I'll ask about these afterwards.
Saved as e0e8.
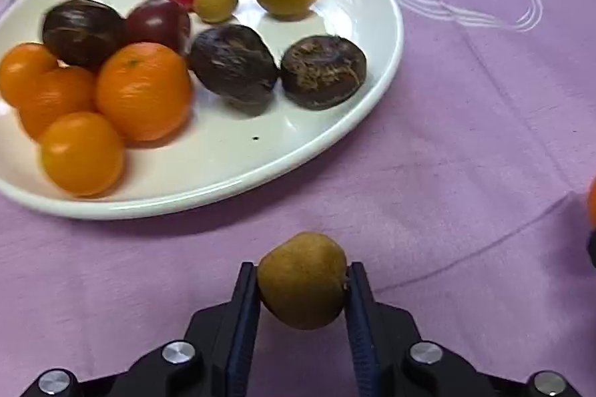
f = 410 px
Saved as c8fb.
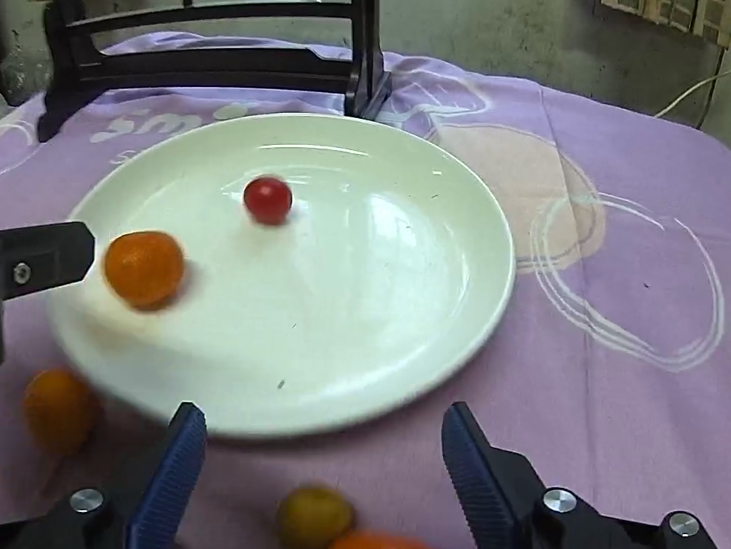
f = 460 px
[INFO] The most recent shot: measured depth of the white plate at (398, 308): 0.230 metres.
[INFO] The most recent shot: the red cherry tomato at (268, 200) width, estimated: 0.029 metres.
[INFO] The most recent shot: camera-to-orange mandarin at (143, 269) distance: 0.212 metres.
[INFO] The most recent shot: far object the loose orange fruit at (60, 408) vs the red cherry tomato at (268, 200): The red cherry tomato.
